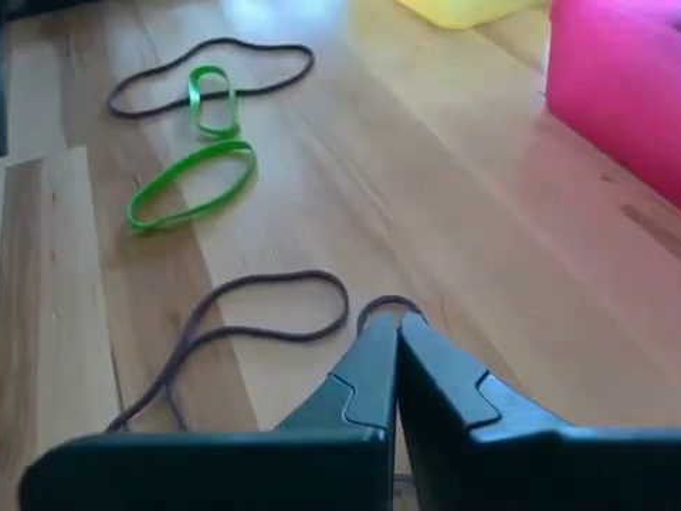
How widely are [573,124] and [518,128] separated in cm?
2.8

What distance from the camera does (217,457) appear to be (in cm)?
3.4

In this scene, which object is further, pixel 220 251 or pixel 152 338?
pixel 220 251

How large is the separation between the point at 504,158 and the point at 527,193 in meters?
0.03

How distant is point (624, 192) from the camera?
0.21m

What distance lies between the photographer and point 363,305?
18.3cm

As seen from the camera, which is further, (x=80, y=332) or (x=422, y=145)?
(x=422, y=145)

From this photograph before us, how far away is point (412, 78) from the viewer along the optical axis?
287 millimetres

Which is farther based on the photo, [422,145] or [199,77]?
[199,77]

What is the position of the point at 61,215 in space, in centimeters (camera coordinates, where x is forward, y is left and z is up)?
(23.3, 13.9, 2.0)

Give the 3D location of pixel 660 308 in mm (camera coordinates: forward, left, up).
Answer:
(170, -122, -20)

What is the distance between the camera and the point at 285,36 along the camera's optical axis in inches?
13.28

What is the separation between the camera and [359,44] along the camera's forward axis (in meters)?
0.32

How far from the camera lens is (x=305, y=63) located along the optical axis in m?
0.31

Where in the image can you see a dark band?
(256,320)

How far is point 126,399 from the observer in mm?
166

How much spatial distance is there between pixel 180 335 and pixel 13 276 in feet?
0.30

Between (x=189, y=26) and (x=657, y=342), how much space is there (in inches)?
14.69
